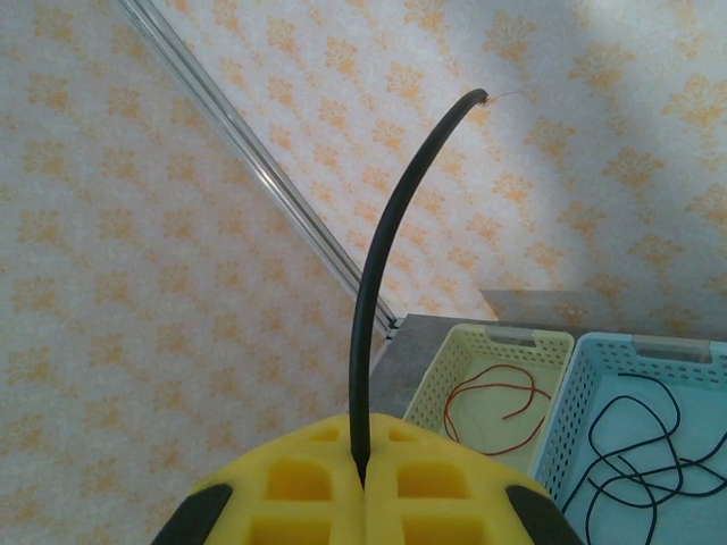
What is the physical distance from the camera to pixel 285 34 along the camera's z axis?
1.958ft

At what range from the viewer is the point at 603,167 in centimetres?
49.9

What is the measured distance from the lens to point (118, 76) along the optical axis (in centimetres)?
66.9

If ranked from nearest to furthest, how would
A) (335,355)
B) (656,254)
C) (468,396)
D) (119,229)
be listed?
1. (656,254)
2. (119,229)
3. (468,396)
4. (335,355)

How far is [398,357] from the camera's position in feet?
2.965

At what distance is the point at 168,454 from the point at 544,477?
568mm

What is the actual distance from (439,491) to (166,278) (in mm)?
727

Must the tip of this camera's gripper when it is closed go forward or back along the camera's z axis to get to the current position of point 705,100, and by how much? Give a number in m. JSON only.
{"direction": "forward", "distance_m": 0.307}

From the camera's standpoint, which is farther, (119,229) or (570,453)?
(119,229)

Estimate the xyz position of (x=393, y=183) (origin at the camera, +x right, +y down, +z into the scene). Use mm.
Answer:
(40, -135, 704)

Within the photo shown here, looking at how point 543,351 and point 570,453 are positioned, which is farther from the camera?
point 543,351

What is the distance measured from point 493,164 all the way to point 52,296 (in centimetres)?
62.5

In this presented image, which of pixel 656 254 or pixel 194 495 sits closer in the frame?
pixel 194 495

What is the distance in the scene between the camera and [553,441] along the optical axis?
535 millimetres

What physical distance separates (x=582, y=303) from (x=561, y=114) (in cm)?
32.0

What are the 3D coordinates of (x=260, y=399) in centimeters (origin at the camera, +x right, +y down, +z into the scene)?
(-20.1, 24.3, 82.8)

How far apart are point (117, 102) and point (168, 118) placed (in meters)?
0.076

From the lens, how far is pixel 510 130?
0.527 meters

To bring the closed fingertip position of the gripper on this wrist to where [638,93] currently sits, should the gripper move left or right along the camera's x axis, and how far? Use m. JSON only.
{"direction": "right", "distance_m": 0.261}

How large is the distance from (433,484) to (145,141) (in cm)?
75.8

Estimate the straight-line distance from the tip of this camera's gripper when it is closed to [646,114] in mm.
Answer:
477

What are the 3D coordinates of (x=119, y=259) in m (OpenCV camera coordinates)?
(-0.376, -0.014, 0.668)

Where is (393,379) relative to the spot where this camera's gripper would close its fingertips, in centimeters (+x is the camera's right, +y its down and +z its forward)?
(4.9, 18.1, 77.0)

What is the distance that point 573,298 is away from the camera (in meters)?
0.680

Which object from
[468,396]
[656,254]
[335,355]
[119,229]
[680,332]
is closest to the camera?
[656,254]

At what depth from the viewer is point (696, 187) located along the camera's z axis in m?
0.462

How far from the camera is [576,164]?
514 mm
